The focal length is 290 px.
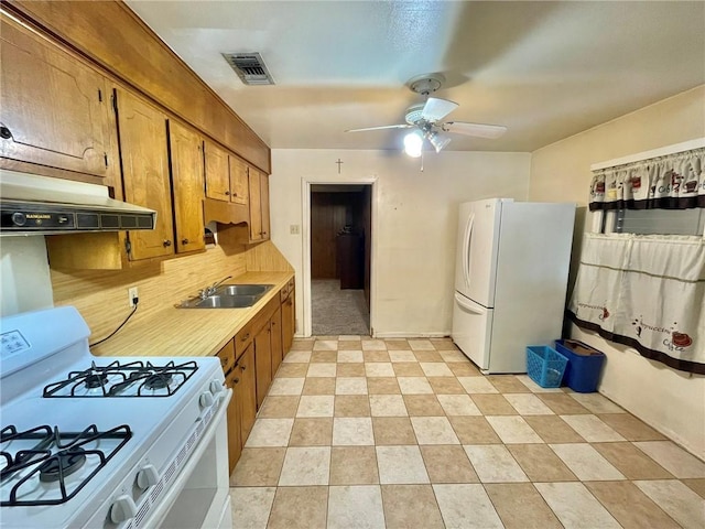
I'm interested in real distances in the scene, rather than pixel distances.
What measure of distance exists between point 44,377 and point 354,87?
2.15 meters

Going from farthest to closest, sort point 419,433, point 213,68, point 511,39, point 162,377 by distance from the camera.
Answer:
1. point 419,433
2. point 213,68
3. point 511,39
4. point 162,377

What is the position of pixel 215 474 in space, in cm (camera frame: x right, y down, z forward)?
(-56, 85, 120)

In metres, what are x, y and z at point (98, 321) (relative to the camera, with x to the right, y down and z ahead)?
(-1.29, 0.29, 1.50)

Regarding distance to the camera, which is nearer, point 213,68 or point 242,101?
point 213,68

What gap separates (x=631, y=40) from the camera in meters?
1.47

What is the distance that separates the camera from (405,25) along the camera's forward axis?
1.36 m

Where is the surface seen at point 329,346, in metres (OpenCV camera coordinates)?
(-0.28, 1.01, 3.61)

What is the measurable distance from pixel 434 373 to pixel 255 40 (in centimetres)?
301

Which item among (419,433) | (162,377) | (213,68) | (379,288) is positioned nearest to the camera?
(162,377)

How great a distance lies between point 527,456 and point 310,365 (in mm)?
2010

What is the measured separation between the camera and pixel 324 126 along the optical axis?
2.71m

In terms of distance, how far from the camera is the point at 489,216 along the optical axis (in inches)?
111

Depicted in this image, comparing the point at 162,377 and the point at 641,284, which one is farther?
the point at 641,284

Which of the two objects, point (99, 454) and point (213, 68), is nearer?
point (99, 454)

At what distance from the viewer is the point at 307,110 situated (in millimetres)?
2348

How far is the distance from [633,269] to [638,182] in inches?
27.0

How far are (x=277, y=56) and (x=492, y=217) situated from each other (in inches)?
86.8

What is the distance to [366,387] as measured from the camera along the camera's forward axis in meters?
2.73

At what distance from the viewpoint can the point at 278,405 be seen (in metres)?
2.45

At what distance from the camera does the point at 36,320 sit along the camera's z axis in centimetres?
110

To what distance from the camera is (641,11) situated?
1273 millimetres

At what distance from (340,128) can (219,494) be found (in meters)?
2.75
